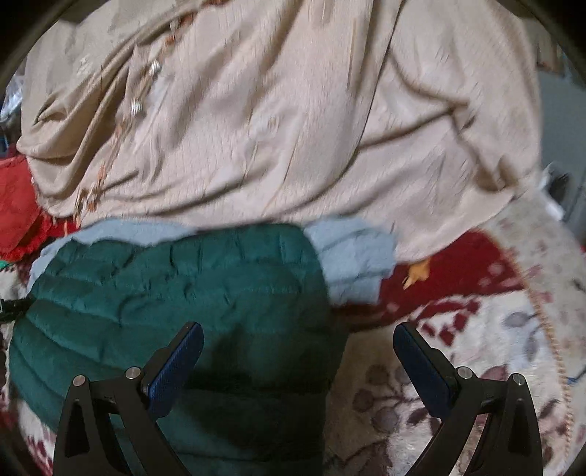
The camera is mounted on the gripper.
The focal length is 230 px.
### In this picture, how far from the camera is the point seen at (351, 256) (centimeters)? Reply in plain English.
The point seen at (351, 256) is at a depth of 27.2 cm.

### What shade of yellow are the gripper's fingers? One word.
Black

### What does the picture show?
A dark green quilted garment lies on a patterned red and cream fabric, with light blue and cream cloth behind it and two black gripper fingers in front.

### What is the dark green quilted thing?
It looks like a folded padded jacket.

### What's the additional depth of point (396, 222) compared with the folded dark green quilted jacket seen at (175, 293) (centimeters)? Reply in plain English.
Point (396, 222) sits deeper in the scene than the folded dark green quilted jacket seen at (175, 293), by 12.4 cm.

